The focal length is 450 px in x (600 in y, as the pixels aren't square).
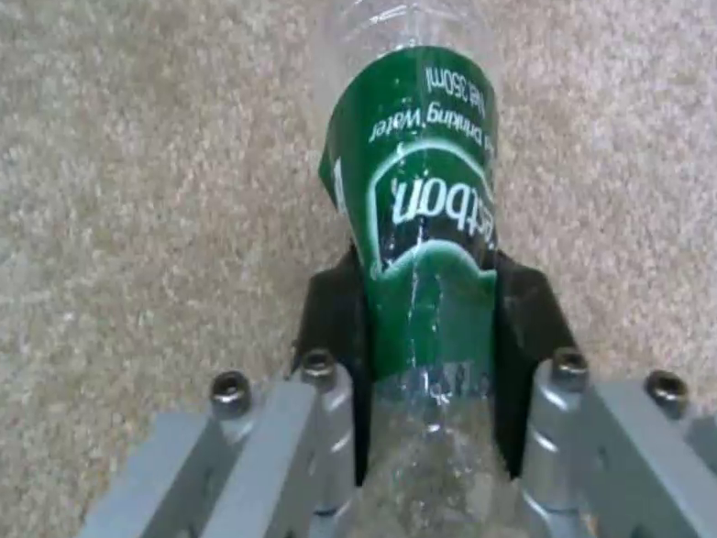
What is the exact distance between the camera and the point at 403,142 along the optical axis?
102 mm

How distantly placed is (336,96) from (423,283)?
0.046m

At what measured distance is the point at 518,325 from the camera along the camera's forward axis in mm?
93

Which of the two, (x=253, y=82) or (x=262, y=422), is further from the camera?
(x=253, y=82)

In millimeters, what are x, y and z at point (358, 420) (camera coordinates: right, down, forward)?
(0, 23, 89)

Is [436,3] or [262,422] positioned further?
[436,3]

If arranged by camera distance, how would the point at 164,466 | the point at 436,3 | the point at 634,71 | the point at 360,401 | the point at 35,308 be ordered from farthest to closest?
the point at 634,71, the point at 35,308, the point at 436,3, the point at 360,401, the point at 164,466

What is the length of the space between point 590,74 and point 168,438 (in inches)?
7.80

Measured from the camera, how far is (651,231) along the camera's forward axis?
0.173 metres

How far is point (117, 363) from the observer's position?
14.5 cm

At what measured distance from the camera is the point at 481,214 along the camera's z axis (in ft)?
0.338

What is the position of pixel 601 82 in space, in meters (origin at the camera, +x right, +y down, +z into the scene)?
(0.107, -0.062, 0.192)

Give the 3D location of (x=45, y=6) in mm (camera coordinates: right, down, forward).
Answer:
(-123, -77, 181)

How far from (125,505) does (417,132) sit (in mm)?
77

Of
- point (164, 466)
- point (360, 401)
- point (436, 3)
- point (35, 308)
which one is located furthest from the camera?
point (35, 308)

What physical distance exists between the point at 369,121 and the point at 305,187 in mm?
64

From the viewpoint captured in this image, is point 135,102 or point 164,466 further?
point 135,102

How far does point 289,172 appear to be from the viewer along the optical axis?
16.7cm

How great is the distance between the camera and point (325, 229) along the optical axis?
16.1 centimetres

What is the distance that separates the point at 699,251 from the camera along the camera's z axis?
0.565 feet

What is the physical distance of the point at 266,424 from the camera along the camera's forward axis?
0.234 feet

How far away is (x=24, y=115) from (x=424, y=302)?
0.525ft

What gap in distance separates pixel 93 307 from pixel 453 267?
11.9 centimetres
